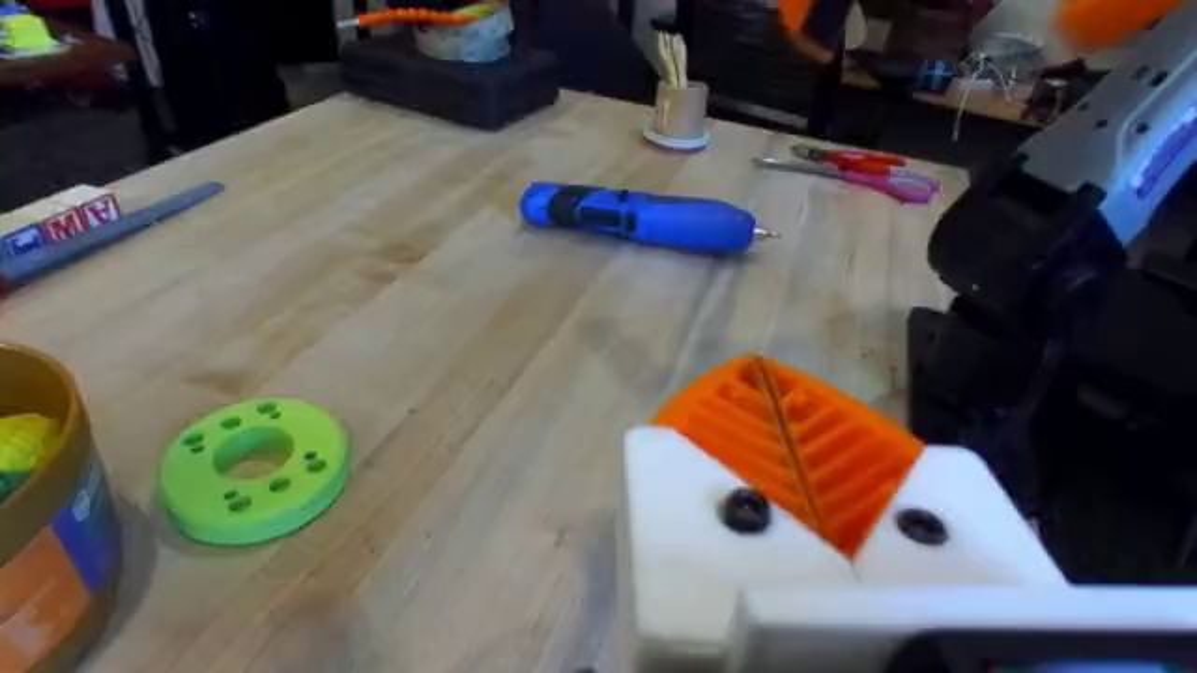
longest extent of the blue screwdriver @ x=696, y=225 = 23.3 centimeters
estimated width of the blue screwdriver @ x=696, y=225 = 4.2 centimeters
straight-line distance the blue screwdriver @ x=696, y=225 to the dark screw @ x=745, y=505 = 48.3 centimeters
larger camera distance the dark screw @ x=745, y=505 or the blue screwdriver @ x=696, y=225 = the blue screwdriver
